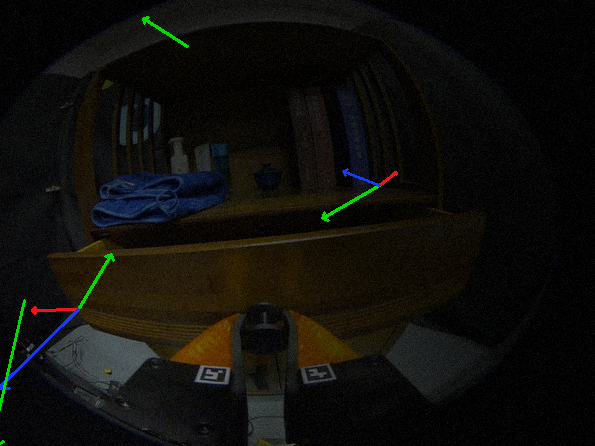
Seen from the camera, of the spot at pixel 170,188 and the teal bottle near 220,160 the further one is the teal bottle near 220,160.
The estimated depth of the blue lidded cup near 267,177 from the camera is 433 millimeters.
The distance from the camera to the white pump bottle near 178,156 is 392 millimeters.
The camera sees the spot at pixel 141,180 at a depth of 262 millimeters.
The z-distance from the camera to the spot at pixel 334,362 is 65 millimeters.
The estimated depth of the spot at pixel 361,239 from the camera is 142 millimeters.
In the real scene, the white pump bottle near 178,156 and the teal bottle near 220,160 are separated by 107 millimeters, point to point.
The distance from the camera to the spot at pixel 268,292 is 140 millimeters.
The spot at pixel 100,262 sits 111 millimeters from the camera.
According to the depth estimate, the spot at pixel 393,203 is 239 millimeters from the camera.
